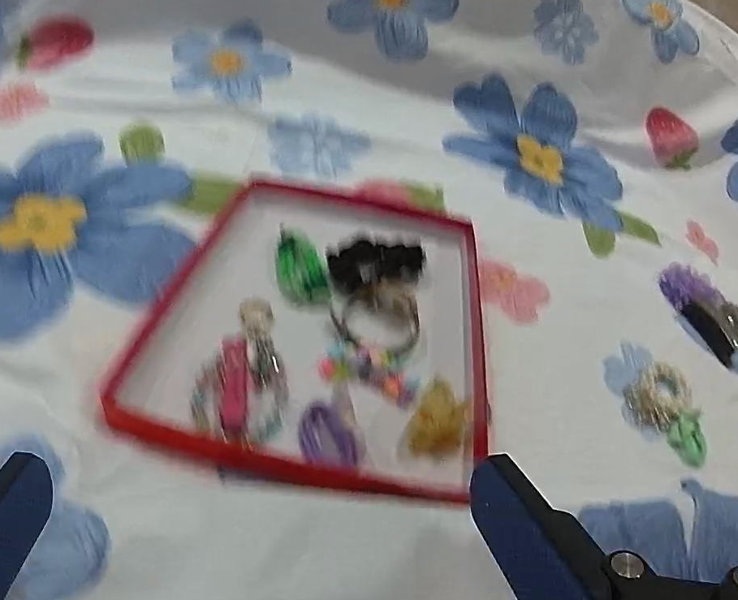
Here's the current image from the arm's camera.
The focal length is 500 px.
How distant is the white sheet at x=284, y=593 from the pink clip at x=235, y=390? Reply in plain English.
My estimate is 12.9 cm.
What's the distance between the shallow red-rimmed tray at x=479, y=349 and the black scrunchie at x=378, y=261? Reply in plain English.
Best guess: 11.3 cm.
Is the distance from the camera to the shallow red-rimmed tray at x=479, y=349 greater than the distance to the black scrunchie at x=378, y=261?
Nope
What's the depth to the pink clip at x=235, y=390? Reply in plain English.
Around 27.1 cm.
